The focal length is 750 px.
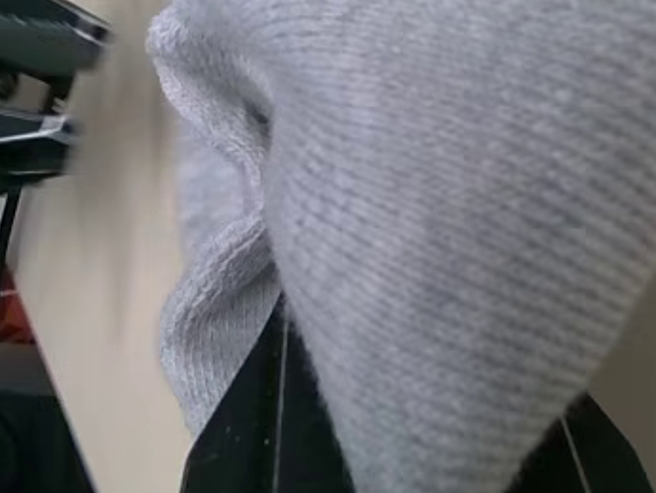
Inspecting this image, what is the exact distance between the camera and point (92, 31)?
17.2 centimetres

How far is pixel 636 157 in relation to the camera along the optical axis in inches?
2.09

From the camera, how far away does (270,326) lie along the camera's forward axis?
0.242ft

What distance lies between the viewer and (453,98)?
2.17 inches

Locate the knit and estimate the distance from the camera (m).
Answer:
[495,122], 0.054 m

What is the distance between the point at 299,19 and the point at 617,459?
4.6 centimetres

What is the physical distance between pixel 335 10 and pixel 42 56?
14.4 centimetres

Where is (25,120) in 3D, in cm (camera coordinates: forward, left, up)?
(17.0, 6.9, 2.9)

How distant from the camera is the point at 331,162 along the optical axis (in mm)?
60

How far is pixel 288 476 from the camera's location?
2.33 inches

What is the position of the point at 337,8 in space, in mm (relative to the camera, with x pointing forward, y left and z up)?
(62, -1, 20)

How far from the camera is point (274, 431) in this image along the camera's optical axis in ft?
0.207

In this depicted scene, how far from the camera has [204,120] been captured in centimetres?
11.2
